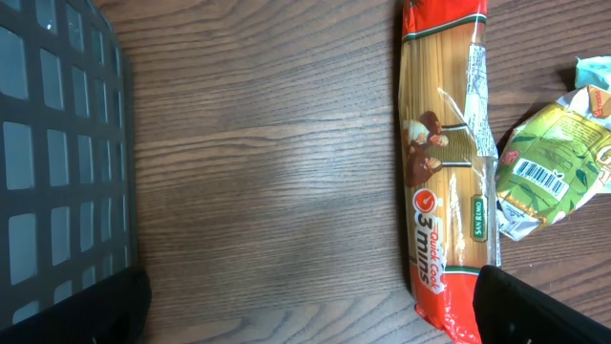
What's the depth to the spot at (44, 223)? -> 132 mm.
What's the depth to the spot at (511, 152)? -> 255 mm.
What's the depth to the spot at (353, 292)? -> 272 mm.
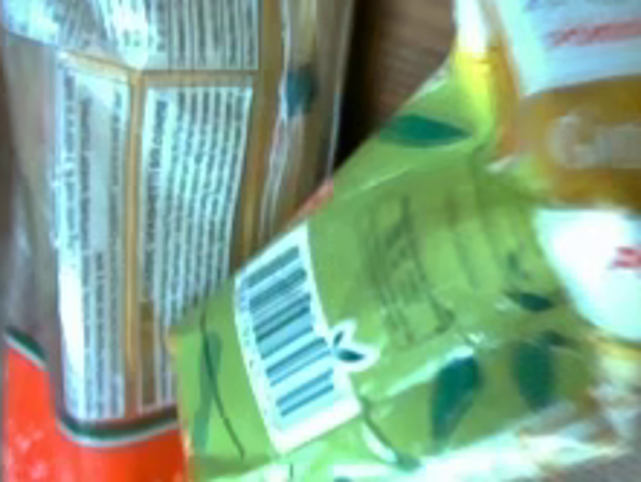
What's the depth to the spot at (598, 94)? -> 109 mm.
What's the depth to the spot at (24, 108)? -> 183 mm.
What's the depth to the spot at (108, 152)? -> 177 mm.
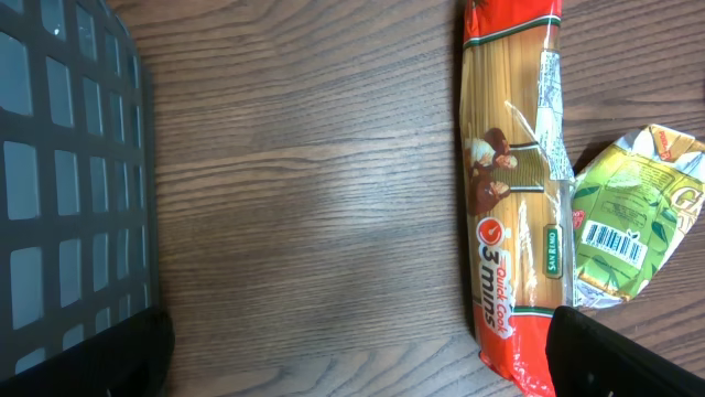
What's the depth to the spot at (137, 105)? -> 215 mm.
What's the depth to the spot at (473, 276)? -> 253 mm.
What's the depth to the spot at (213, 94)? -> 261 mm.
